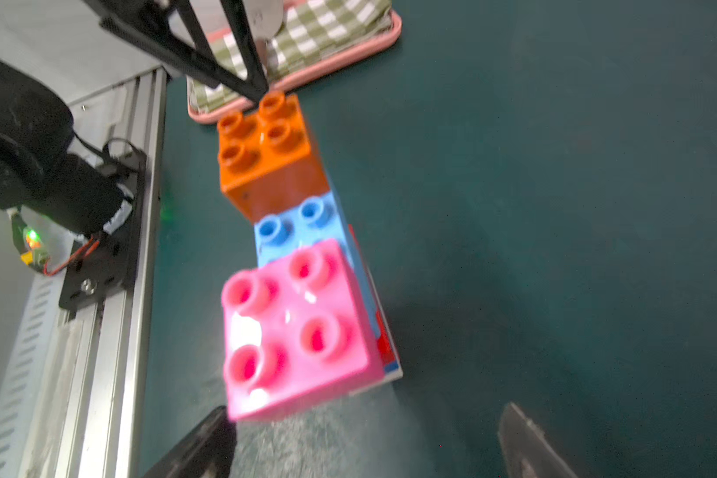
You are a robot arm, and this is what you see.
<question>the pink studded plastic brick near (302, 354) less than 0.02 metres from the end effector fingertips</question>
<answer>no</answer>
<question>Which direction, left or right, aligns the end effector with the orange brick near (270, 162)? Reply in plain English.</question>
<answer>From what I can see, left.</answer>
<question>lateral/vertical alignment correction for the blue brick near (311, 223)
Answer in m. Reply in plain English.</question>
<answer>0.016 metres left and 0.055 metres up, then it's aligned.</answer>
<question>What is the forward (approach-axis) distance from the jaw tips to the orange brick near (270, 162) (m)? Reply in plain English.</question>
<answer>0.039 metres from the fingertips.</answer>
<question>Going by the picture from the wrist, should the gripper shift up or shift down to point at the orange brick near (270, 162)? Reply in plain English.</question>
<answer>Direction: up.</answer>
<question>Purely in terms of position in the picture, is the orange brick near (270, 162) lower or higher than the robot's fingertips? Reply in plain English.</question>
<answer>The orange brick near (270, 162) is higher in the picture.</answer>
